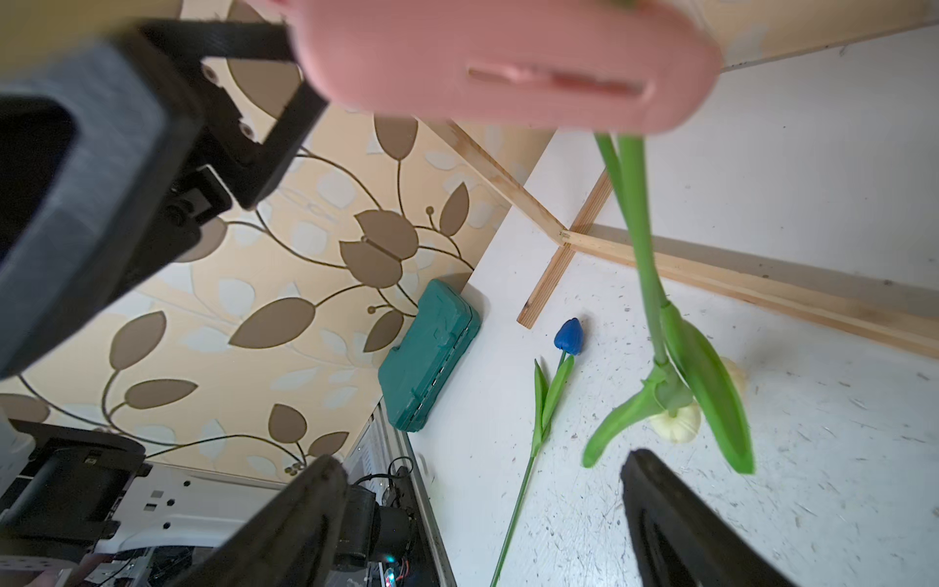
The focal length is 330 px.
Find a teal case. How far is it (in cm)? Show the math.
Location: (415, 370)
Edges: (388, 419), (459, 296)
Size in pixels = √((459 - 388)² + (419 - 296)²) = 142 px
Physical size ≈ 25.2 cm
Depth = focal length · physical size / size in pixels = 330 · 25.2 / 142 = 58.6 cm
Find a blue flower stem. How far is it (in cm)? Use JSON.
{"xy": [523, 490], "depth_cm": 39.1}
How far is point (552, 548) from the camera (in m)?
0.340
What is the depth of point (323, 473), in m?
0.093
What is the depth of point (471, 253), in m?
0.760
